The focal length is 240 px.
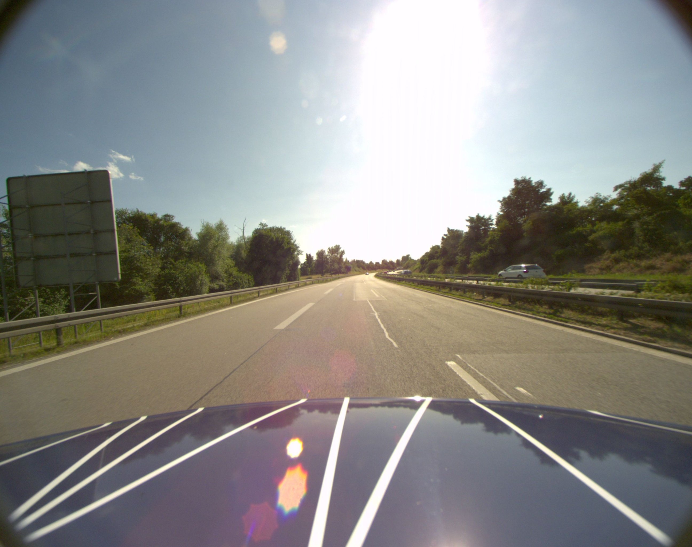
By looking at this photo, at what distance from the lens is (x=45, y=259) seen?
26.9 feet

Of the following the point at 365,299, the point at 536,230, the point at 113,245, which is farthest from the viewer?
the point at 536,230

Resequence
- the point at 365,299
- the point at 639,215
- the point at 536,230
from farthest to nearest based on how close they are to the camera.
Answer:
the point at 536,230 → the point at 639,215 → the point at 365,299

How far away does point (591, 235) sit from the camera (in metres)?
27.8

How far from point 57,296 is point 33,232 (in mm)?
14408

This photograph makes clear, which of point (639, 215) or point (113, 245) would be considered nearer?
point (113, 245)

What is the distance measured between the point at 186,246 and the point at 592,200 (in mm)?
52440

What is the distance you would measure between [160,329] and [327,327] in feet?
18.6

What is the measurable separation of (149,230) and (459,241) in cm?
6722

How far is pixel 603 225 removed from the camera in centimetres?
2739

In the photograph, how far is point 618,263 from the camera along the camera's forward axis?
74.7 ft

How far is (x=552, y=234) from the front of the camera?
32666 mm

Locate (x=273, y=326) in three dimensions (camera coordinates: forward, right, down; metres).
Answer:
(7.95, -2.41, 1.63)

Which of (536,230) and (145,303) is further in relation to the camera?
(536,230)

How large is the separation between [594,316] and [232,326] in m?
10.6

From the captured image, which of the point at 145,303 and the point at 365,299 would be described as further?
the point at 145,303

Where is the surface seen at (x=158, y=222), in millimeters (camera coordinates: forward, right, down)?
(30129, -23388, -6607)

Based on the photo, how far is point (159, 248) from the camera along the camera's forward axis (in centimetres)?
3015

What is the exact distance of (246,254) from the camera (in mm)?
56333

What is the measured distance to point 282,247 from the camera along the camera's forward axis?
5423cm

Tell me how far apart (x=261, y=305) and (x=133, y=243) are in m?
20.0

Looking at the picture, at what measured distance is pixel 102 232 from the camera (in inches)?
322

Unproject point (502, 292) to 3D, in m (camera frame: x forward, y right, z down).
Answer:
(9.53, 6.06, 0.63)
